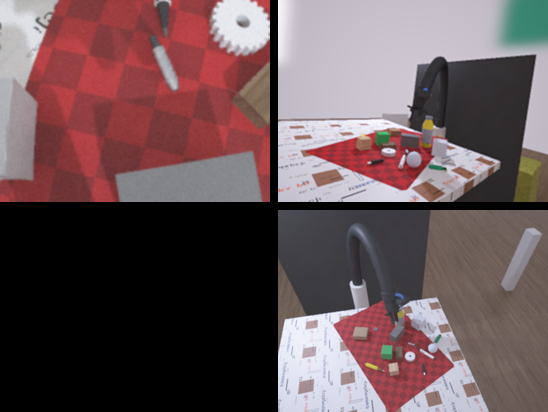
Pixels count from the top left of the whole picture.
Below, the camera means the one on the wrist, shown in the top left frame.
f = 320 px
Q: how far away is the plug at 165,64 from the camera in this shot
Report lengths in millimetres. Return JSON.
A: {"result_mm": 210}
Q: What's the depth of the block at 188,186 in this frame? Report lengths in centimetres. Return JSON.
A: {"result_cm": 15.5}
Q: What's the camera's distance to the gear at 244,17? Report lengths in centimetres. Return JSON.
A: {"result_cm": 22.3}
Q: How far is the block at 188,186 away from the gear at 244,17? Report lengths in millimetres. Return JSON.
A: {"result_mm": 138}
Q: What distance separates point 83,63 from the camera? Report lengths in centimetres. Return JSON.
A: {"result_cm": 21.8}
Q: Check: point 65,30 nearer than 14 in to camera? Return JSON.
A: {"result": true}
